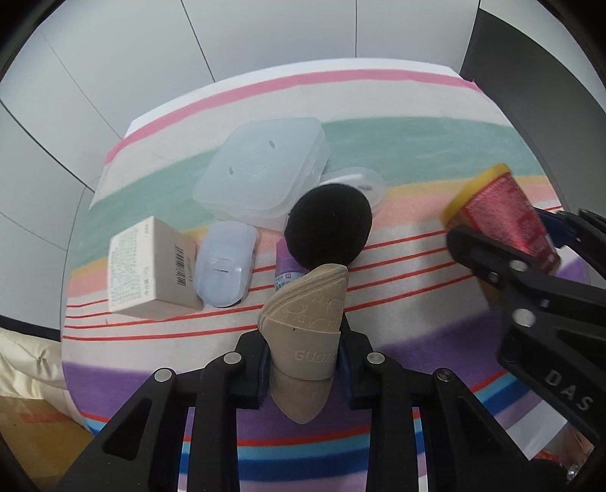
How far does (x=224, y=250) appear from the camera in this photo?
5.65 inches

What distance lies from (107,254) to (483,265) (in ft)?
0.930

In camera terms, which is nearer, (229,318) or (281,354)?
(281,354)

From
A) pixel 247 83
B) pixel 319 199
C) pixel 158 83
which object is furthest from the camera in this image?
pixel 158 83

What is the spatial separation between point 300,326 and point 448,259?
118mm

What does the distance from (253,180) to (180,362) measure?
13.2 cm

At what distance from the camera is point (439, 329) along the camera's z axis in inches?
4.96

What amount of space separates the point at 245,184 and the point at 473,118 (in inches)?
10.84

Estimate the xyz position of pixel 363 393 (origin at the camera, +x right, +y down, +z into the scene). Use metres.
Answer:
(0.020, 0.045, 0.065)

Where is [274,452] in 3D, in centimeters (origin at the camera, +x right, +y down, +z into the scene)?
(-1.8, 12.7, 11.0)

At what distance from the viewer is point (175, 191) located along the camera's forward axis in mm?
182

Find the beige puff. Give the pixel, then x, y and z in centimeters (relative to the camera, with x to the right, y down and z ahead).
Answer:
(307, 333), at (0.2, 2.9, 8.6)

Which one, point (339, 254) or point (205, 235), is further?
point (205, 235)

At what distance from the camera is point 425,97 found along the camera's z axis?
0.652ft

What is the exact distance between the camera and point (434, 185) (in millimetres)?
159

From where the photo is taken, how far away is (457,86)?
20.9cm

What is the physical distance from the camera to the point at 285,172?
136 mm

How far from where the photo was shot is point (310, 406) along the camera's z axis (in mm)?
86
